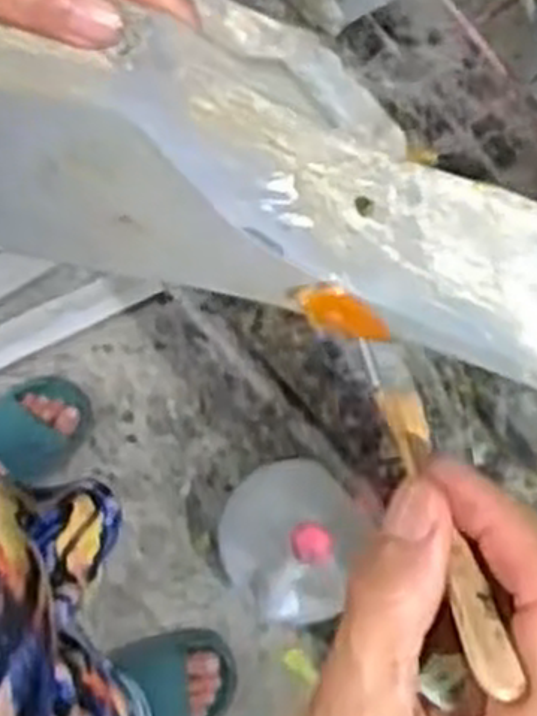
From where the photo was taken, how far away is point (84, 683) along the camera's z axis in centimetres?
74.3

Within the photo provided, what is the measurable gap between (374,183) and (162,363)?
4.139 feet

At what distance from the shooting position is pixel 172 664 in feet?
4.870

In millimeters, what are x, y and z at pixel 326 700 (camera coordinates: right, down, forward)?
(13, 80, 290)

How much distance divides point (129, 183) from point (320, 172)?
0.194 ft

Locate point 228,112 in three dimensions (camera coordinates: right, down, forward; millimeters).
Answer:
(-11, -69, 317)

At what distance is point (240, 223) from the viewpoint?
34.0 cm

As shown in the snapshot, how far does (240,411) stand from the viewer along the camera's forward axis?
1.566 meters

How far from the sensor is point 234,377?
1570mm

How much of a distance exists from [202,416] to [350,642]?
128.1 centimetres

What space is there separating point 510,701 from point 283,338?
1287 mm

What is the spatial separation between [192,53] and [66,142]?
0.053 metres

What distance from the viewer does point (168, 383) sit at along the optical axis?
5.141 feet

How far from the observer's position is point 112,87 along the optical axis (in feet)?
1.053

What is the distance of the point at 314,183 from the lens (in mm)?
325

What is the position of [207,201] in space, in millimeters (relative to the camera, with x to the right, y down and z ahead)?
(-18, -47, 339)

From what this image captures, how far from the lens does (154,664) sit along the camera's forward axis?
1487 millimetres
